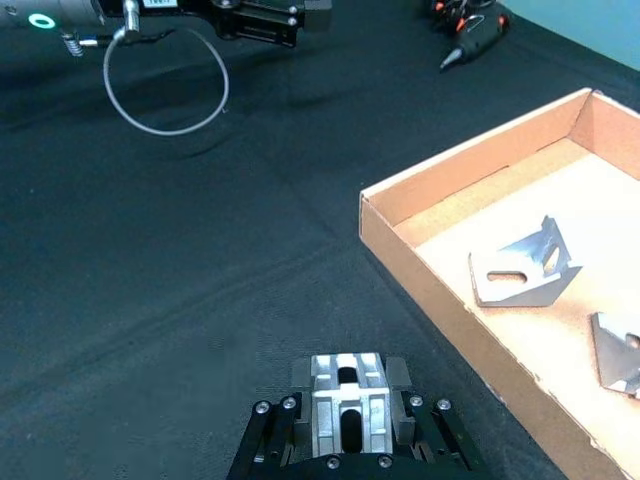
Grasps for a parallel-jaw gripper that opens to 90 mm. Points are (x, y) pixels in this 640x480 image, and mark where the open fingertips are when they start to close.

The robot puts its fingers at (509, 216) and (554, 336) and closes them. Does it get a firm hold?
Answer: Yes

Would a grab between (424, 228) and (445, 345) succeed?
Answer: No

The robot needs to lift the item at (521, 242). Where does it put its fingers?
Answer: [[516, 228], [542, 316]]

